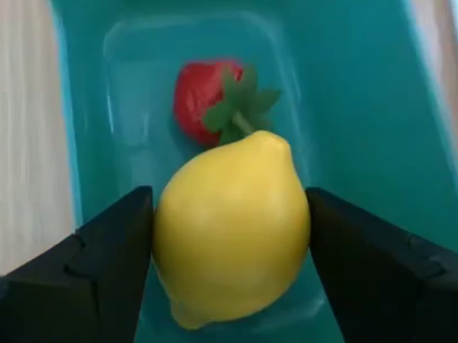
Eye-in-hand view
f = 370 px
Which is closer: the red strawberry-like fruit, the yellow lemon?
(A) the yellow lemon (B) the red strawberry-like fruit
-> (A) the yellow lemon
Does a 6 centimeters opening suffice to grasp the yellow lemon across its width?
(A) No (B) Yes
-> (B) Yes
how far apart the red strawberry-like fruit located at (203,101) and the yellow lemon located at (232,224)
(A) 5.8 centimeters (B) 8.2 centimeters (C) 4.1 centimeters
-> (A) 5.8 centimeters
